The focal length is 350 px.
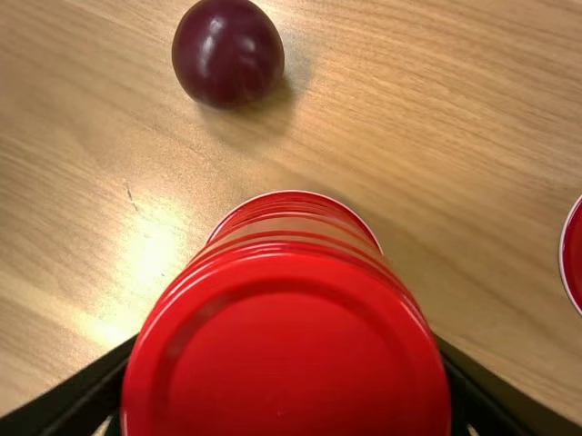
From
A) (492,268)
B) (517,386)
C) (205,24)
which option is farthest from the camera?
(492,268)

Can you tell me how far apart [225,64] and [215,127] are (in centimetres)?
4.5

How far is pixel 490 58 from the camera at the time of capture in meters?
0.189

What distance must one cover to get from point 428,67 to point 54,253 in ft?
0.760

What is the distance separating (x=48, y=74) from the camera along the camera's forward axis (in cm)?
20.3

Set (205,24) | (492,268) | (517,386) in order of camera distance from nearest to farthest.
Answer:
(517,386) < (205,24) < (492,268)

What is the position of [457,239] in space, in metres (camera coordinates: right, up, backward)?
(0.091, -0.010, -0.185)

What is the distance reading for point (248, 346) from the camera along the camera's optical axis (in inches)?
2.90

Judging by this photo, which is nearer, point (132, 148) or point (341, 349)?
point (341, 349)

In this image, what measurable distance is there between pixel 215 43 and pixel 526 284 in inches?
7.62

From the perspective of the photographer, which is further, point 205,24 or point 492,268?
point 492,268

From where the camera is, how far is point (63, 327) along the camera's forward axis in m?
0.193

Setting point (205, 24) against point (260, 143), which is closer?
point (205, 24)

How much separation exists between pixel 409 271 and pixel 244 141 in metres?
0.113

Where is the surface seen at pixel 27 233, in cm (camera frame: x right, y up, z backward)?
(-14.6, -0.8, -19.8)

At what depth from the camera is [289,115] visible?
193 mm

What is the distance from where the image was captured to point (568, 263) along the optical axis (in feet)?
0.585

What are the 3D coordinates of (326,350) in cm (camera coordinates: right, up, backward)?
(0.9, -2.7, -7.3)

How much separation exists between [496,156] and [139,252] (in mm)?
199

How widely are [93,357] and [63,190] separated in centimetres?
15.2

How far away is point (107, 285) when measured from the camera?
19.3 centimetres

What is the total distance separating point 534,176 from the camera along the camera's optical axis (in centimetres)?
18.4

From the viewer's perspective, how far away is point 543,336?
0.590 feet
